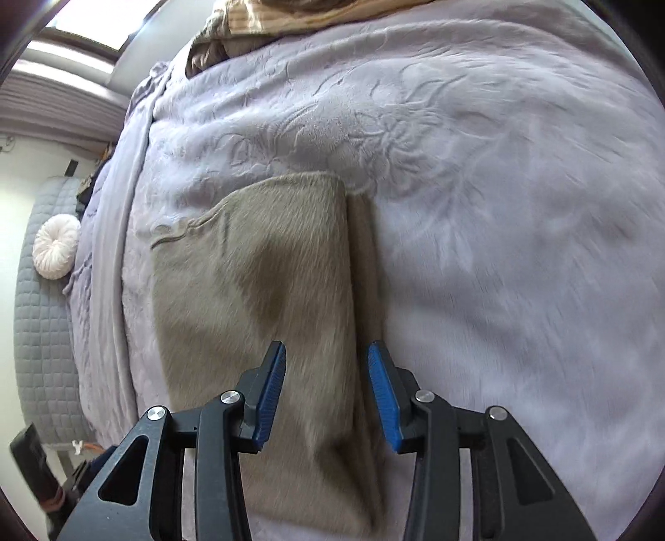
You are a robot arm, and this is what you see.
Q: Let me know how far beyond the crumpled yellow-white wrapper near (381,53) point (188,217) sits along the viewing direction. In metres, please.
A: Not found.
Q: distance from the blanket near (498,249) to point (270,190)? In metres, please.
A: 0.150
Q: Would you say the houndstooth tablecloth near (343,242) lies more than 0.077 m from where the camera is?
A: Not in frame.
